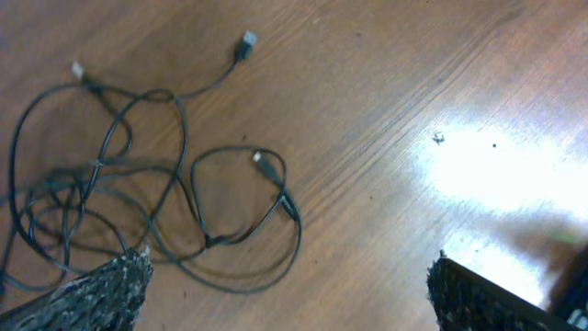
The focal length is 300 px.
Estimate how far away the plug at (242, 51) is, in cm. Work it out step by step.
Physical size ≈ 3.6 cm
Endpoints: (238, 61), (252, 33)
Size in pixels = √((252 − 238)² + (61 − 33)²) = 31 px
Depth = focal length × physical size / size in pixels = 300 × 3.6 / 31 = 34.8 cm
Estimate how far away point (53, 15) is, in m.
0.292
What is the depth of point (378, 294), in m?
0.349
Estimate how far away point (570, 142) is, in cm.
41.8
